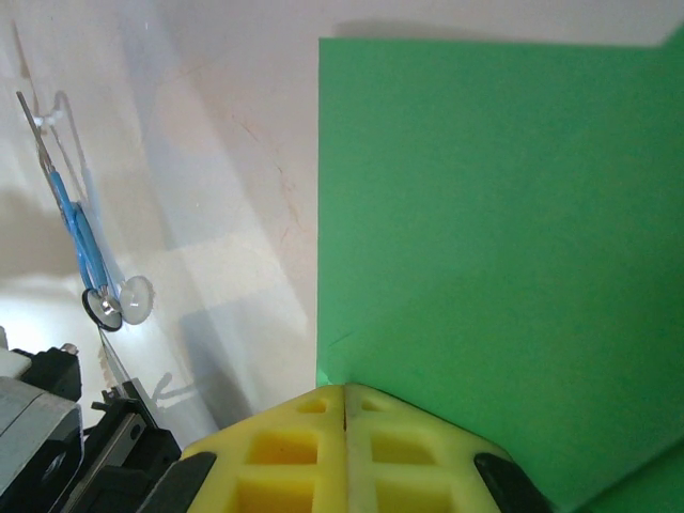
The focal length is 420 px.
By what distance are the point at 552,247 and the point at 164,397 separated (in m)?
0.34

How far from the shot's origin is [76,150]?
1.229 ft

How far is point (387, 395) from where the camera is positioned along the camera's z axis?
83 millimetres

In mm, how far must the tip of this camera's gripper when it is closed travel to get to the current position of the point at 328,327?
18

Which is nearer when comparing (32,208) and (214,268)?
(214,268)

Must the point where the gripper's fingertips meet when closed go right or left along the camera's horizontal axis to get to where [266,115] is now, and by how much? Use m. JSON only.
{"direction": "left", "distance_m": 0.018}

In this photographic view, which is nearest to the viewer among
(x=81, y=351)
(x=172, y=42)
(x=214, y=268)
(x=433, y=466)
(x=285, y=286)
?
(x=433, y=466)

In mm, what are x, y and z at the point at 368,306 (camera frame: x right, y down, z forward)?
(6, 10, 84)

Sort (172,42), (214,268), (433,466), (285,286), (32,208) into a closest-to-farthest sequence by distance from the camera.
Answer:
(433,466) → (285,286) → (172,42) → (214,268) → (32,208)

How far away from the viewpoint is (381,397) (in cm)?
8.3

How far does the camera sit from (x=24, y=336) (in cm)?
60.4

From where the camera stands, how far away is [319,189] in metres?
0.09

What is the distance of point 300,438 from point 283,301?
0.05 metres

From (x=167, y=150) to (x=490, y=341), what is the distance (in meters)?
0.14

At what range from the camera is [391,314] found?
0.258ft

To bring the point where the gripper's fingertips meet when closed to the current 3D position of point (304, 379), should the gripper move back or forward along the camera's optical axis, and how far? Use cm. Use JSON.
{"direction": "forward", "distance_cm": 2.3}

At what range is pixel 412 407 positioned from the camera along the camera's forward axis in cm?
7.8

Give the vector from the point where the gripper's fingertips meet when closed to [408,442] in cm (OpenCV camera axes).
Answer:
(1.1, -0.1, -2.2)

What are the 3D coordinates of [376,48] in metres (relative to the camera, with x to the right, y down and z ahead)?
(0.006, -0.033, 0.066)

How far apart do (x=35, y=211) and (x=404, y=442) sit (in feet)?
2.23

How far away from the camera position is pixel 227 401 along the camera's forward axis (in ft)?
0.62

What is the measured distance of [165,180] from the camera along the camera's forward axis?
175 millimetres

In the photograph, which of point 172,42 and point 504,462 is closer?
point 504,462

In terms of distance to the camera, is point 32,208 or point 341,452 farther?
point 32,208

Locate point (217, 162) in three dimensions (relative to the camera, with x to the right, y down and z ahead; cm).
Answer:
(-3.7, -2.8, 12.6)

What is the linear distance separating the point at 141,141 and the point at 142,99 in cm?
2.4

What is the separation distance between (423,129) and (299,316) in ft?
0.20
